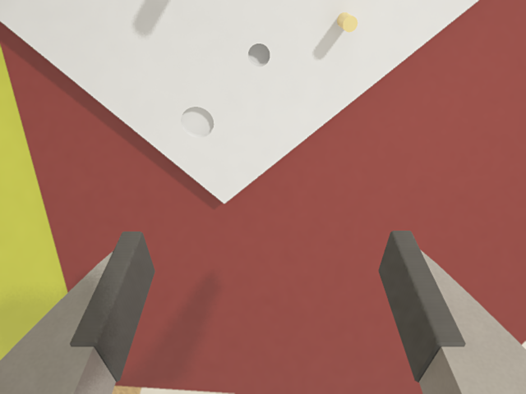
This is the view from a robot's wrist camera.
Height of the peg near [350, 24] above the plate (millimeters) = 12
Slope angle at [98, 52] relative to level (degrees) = 0
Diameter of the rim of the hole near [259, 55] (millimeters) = 10
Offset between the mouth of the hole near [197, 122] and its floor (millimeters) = 4
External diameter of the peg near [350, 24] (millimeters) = 6
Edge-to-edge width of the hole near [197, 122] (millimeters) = 16
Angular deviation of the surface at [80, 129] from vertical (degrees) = 90
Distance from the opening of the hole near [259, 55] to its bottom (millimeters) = 6
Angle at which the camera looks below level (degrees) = 55
